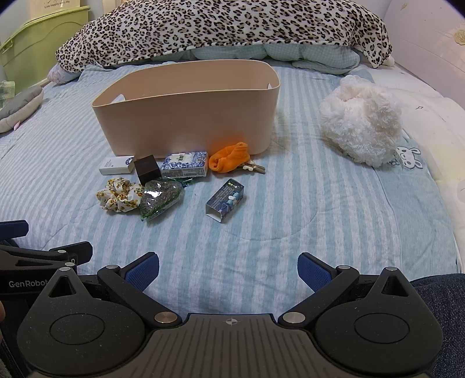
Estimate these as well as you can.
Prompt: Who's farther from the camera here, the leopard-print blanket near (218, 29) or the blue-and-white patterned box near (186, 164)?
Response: the leopard-print blanket

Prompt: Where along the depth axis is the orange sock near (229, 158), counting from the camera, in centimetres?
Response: ~29.8 cm

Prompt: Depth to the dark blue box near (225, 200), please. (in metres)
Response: ~0.255 m

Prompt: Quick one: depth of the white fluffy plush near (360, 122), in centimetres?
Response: ~29.7 cm

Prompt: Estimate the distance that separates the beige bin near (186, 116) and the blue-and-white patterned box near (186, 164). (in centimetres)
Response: ~6.5 cm

